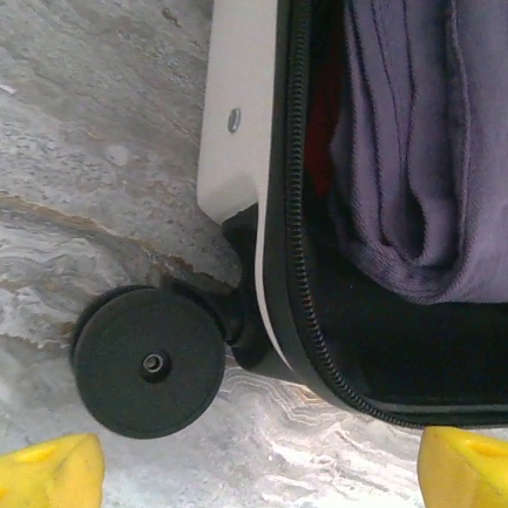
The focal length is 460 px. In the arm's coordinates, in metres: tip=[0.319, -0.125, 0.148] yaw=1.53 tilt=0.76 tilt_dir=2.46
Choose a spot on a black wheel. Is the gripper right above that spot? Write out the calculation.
Black wheel: pixel (150, 364)
Where the gripper would land: (138, 405)
Error right in the image ≈ 0.006 m
Error up in the image ≈ 0.015 m
Image right, in the arm's axes = (cos(yaw), sin(yaw)) = (cos(1.53), sin(1.53)) = (0.041, 0.999)
Image up, in the arm's axes = (-sin(yaw), cos(yaw)) = (-0.999, 0.041)
Move = error right × image right + error up × image up = 0.006 × (0.041, 0.999) + 0.015 × (-0.999, 0.041) = (-0.015, 0.007) m
New position = tip + move = (0.319, -0.125) + (-0.015, 0.007) = (0.304, -0.118) m
Distance to move = √((-0.015)² + 0.007²) = 0.017 m
Lined up (within 0.02 m)? 0.017 < 0.02, so yes
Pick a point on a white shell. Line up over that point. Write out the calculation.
White shell: pixel (239, 117)
Where the gripper would land: (138, 405)
Error right in the image ≈ 0.032 m
Error up in the image ≈ 0.112 m
Image right, in the arm's axes = (cos(yaw), sin(yaw)) = (cos(1.53), sin(1.53)) = (0.041, 0.999)
Image up, in the arm's axes = (-sin(yaw), cos(yaw)) = (-0.999, 0.041)
Move = error right × image right + error up × image up = 0.032 × (0.041, 0.999) + 0.112 × (-0.999, 0.041) = (-0.111, 0.037) m
New position = tip + move = (0.319, -0.125) + (-0.111, 0.037) = (0.208, -0.088) m
Distance to move = √((-0.111)² + 0.037²) = 0.117 m
Lined up before the move (within 0.02 m)? 0.117 ≥ 0.02, so no
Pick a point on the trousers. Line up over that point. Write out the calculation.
Trousers: pixel (456, 153)
Where the gripper would land: (138, 405)
Error right in the image ≈ 0.107 m
Error up in the image ≈ 0.097 m
Image right, in the arm's axes = (cos(yaw), sin(yaw)) = (cos(1.53), sin(1.53)) = (0.041, 0.999)
Image up, in the arm's axes = (-sin(yaw), cos(yaw)) = (-0.999, 0.041)
Move = error right × image right + error up × image up = 0.107 × (0.041, 0.999) + 0.097 × (-0.999, 0.041) = (-0.093, 0.111) m
New position = tip + move = (0.319, -0.125) + (-0.093, 0.111) = (0.226, -0.014) m
Distance to move = √((-0.093)² + 0.111²) = 0.145 m
Lined up before the move (within 0.02 m)? 0.145 ≥ 0.02, so no
